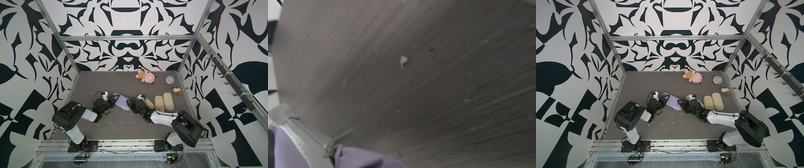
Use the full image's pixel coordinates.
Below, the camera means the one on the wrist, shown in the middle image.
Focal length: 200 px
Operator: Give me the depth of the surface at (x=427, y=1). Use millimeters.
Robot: ~177 mm
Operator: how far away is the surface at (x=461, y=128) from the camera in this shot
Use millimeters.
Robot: ~158 mm
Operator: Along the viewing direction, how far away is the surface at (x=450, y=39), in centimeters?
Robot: ~16.4 cm
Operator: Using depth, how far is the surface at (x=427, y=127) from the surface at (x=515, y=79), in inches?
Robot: ~2.8 in
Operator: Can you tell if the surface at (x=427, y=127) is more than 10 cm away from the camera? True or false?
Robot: True
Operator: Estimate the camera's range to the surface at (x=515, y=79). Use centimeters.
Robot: ~13.6 cm
